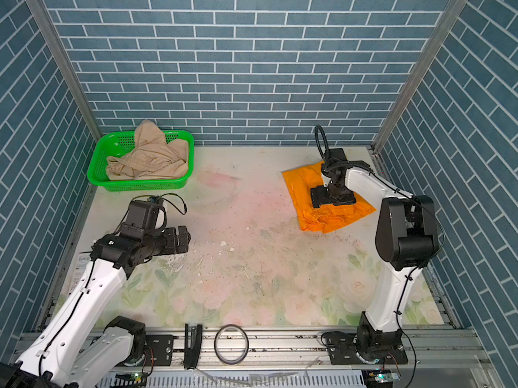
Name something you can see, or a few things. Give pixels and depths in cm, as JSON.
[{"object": "black clamp bracket", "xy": [194, 333], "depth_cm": 76.2}, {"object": "black cable ring", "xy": [228, 326], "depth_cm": 78.2}]
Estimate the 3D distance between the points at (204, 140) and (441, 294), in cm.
101.4
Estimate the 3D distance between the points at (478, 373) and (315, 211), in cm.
56.8
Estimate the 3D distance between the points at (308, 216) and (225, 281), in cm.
35.4
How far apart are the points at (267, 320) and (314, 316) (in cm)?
13.4
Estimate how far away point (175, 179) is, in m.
1.035
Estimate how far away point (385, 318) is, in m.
0.629
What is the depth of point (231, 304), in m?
0.832
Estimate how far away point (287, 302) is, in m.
0.835
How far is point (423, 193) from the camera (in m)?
0.989
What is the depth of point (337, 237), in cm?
97.4
